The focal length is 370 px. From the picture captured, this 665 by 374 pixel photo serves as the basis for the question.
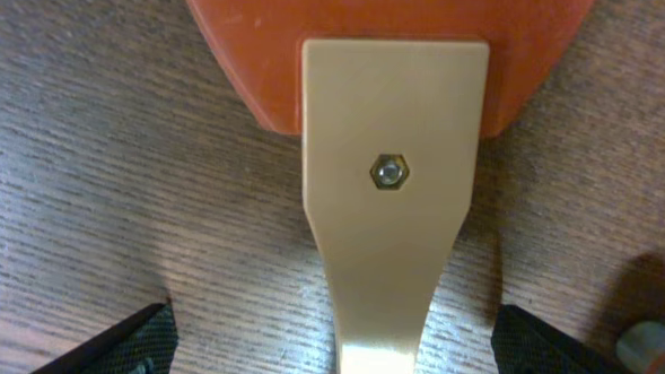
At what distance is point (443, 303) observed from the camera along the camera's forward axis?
0.328 feet

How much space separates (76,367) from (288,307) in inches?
1.93

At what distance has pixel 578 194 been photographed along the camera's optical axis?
0.307 ft

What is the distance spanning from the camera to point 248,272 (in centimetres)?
9.6

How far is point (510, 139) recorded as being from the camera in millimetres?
89

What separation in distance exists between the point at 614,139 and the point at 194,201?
0.346 feet

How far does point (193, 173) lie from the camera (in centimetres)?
8.9

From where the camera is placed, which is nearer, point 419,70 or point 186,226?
point 419,70

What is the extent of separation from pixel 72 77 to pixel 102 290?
0.05 meters

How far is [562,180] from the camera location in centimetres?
9.3

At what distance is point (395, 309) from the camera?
3.17 inches

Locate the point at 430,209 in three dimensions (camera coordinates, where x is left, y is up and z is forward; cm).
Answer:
(-2.0, -0.5, 7.4)

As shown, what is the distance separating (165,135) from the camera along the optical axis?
0.282 ft

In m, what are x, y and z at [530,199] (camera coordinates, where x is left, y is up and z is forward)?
(-0.050, -0.003, 0.093)

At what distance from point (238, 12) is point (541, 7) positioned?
5.6 centimetres

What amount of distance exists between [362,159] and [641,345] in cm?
9.6

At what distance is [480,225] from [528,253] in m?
0.02

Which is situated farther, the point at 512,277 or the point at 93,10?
the point at 512,277

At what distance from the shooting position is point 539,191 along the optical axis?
0.305 ft

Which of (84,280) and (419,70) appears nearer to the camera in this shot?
(419,70)

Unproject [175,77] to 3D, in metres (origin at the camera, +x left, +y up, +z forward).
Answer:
(0.036, 0.025, 0.083)
